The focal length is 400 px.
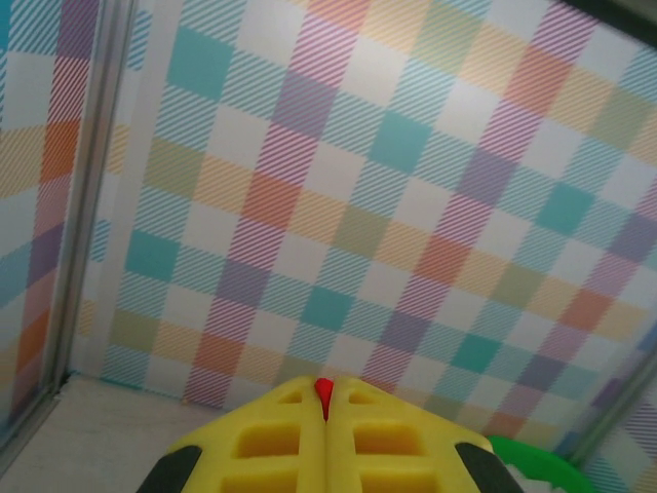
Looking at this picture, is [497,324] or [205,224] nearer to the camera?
[205,224]

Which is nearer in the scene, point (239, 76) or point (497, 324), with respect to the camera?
point (239, 76)

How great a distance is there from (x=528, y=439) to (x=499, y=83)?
33.52 inches

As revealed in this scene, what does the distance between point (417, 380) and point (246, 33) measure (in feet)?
2.515

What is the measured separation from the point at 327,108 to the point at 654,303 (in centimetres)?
81.5

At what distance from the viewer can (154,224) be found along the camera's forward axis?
73.2 centimetres

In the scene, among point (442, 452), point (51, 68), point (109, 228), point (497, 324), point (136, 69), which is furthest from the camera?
point (497, 324)

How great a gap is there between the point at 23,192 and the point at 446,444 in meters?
0.637

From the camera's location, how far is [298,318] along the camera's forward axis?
82.4cm

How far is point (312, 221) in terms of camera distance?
0.748 meters

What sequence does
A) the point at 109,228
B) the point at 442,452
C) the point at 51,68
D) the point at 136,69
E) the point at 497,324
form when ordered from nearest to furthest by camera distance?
the point at 442,452 → the point at 51,68 → the point at 136,69 → the point at 109,228 → the point at 497,324

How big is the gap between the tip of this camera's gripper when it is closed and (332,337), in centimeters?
76.9

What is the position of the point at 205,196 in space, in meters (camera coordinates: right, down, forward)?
(-0.208, -0.091, 0.719)

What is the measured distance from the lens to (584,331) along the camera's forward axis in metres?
0.881

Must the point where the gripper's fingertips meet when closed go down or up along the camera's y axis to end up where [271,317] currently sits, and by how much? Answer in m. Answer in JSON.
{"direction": "down", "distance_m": 0.107}

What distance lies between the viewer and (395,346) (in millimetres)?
864

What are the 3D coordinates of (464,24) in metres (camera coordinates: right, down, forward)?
(0.225, -0.354, 0.632)

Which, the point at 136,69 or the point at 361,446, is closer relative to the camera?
the point at 361,446

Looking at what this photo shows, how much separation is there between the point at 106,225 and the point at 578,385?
3.556 feet

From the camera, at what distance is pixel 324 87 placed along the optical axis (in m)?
0.660

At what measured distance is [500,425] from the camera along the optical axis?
3.196 ft

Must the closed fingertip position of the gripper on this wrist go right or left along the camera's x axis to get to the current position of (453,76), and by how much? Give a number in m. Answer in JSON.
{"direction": "right", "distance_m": 0.215}

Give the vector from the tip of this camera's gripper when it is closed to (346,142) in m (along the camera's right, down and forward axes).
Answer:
(0.040, -0.217, 0.603)

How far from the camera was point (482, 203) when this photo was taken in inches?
29.62

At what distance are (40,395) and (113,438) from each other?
18.1cm

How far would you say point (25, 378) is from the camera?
71.8cm

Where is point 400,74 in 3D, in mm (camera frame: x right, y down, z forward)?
(128, -284, 658)
